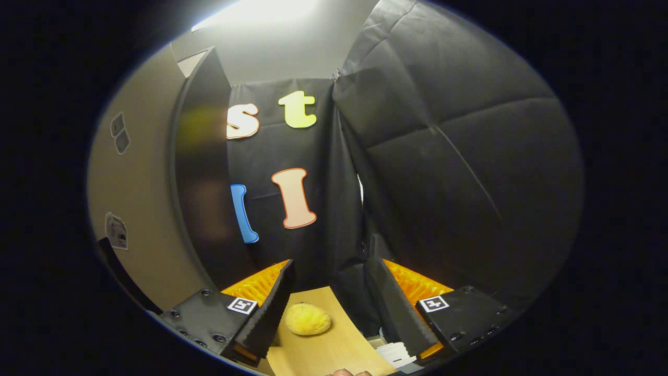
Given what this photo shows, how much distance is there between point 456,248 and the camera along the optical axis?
27.8 centimetres

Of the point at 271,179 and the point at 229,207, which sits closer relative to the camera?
the point at 229,207

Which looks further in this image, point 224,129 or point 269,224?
point 269,224

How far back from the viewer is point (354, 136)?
61.8 centimetres

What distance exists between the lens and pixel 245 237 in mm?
614

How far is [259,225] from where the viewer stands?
691 mm

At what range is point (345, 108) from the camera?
0.632m

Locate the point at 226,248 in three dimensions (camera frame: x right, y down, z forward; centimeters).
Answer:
(-27.6, 16.4, 33.9)

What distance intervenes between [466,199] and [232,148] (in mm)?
852

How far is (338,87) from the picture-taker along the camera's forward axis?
0.703 meters

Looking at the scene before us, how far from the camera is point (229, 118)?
23.72 inches

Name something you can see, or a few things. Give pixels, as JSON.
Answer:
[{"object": "wooden floor", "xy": [323, 350]}, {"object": "box", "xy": [396, 352]}]

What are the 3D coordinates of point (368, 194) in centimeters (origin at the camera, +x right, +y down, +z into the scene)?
(13.2, 1.1, 65.9)

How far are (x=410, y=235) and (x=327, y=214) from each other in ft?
1.412

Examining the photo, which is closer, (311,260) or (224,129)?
(224,129)

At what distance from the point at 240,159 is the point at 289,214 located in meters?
0.368

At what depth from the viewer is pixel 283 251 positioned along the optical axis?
725 millimetres

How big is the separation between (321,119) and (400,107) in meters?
0.524
